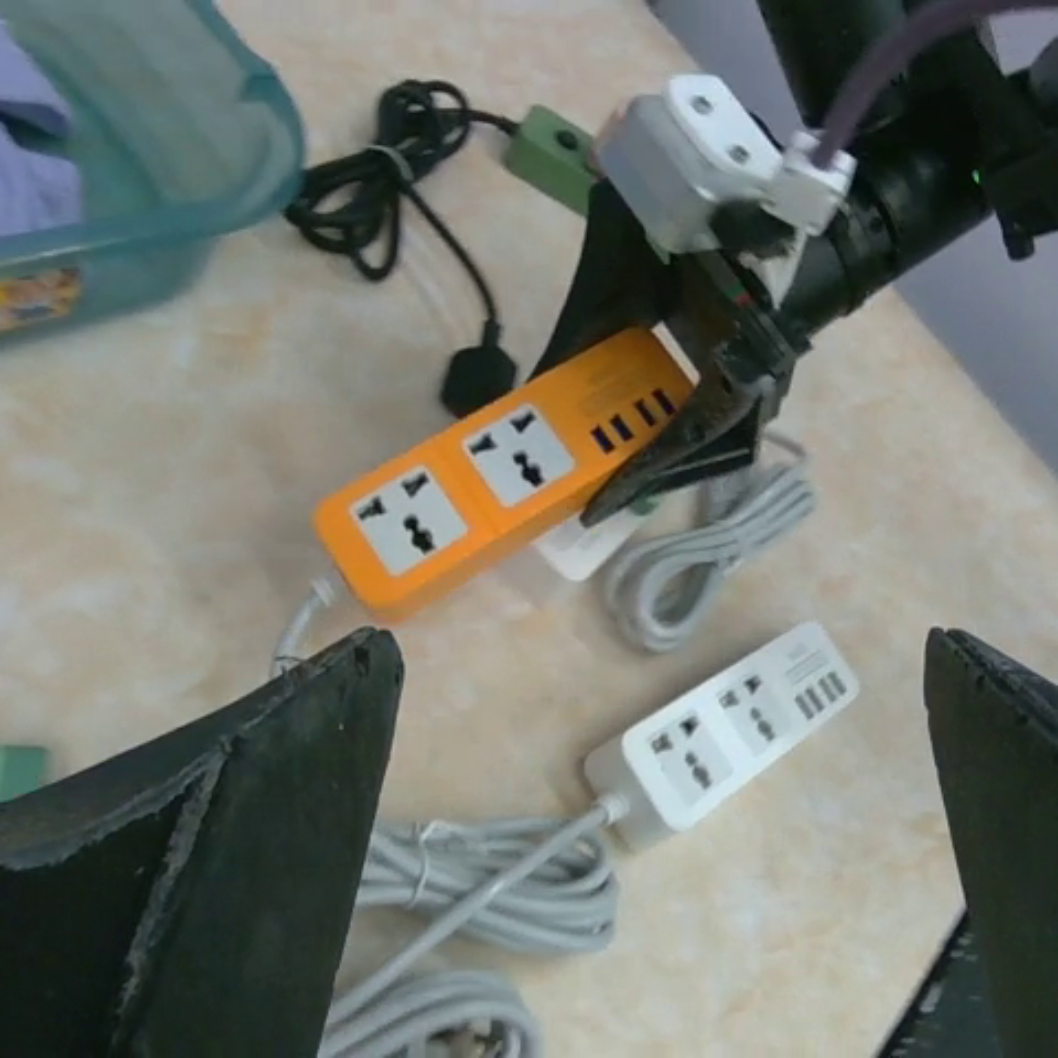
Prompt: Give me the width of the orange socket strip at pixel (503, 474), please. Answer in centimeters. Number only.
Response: 5.4

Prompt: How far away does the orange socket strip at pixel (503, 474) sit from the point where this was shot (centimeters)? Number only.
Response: 36.9

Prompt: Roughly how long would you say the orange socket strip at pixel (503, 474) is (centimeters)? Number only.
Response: 15.6

